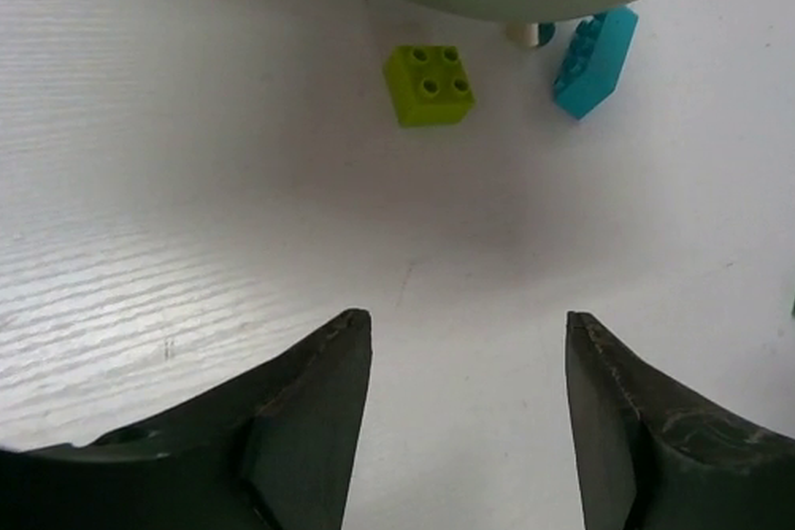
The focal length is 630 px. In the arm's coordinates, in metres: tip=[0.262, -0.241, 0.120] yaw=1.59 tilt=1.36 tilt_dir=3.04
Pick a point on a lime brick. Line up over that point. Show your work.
Lime brick: pixel (427, 81)
Where the gripper would land: (329, 405)
Gap right in the image: about 0.018 m
Gap up in the image: about 0.141 m
Image right, in the arm's axes = (cos(yaw), sin(yaw)) = (cos(1.59), sin(1.59)) = (-0.019, 1.000)
Image up, in the arm's axes = (-sin(yaw), cos(yaw)) = (-1.000, -0.019)
Move = gap right * image right + gap up * image up = 0.018 * (-0.019, 1.000) + 0.141 * (-1.000, -0.019) = (-0.141, 0.015) m
Target = tip + move = (0.262, -0.241) + (-0.141, 0.015) = (0.121, -0.226) m
Length of the move = sqrt((-0.141)^2 + 0.015^2) = 0.142 m
Lined up already (within 0.02 m)? 0.142 >= 0.02, so no
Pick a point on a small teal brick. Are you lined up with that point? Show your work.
Small teal brick: pixel (600, 43)
Where the gripper would land: (329, 405)
Gap right in the image: about 0.109 m
Gap up in the image: about 0.196 m
Image right, in the arm's axes = (cos(yaw), sin(yaw)) = (cos(1.59), sin(1.59)) = (-0.019, 1.000)
Image up, in the arm's axes = (-sin(yaw), cos(yaw)) = (-1.000, -0.019)
Move = gap right * image right + gap up * image up = 0.109 * (-0.019, 1.000) + 0.196 * (-1.000, -0.019) = (-0.198, 0.105) m
Target = tip + move = (0.262, -0.241) + (-0.198, 0.105) = (0.064, -0.136) m
Length of the move = sqrt((-0.198)^2 + 0.105^2) = 0.224 m
Lined up (within 0.02 m)? 0.224 >= 0.02, so no
